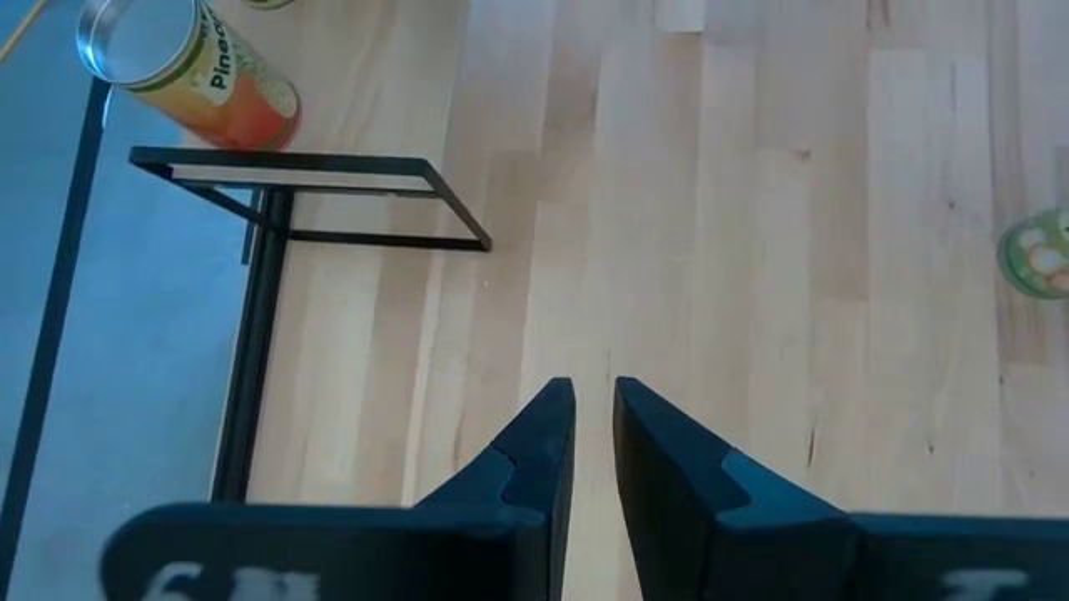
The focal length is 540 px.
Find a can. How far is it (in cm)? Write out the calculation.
Pixel: (1033, 244)
Edge pixels: (1033, 216), (1033, 296)
Size in pixels = 296 − 216 = 80 px
Actual size ≈ 6.3 cm
Distance = focal length × actual size ÷ size in pixels = 540 × 6.3 ÷ 80 = 42.5 cm
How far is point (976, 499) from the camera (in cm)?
40.5
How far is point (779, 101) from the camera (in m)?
0.48
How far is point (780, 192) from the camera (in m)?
0.46
